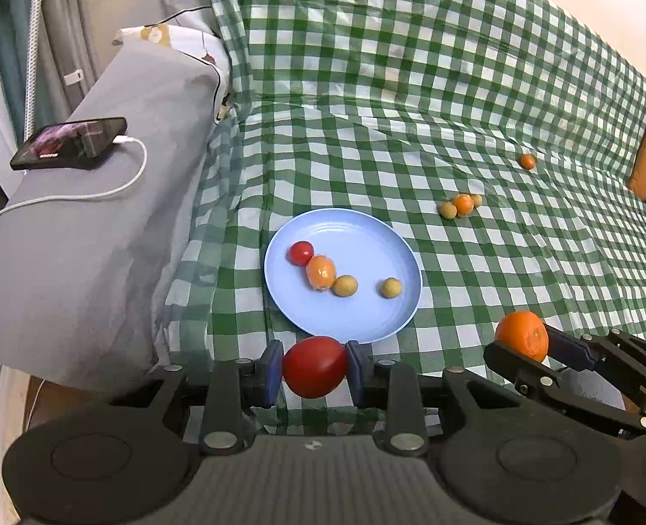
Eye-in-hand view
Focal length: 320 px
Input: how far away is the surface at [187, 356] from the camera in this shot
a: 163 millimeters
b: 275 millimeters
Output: b: 275 millimeters
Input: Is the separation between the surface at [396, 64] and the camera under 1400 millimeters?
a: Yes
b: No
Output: a: Yes
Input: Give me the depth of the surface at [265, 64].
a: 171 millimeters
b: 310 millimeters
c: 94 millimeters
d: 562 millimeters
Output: d: 562 millimeters
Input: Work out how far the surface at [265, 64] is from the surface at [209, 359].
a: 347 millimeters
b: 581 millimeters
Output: b: 581 millimeters
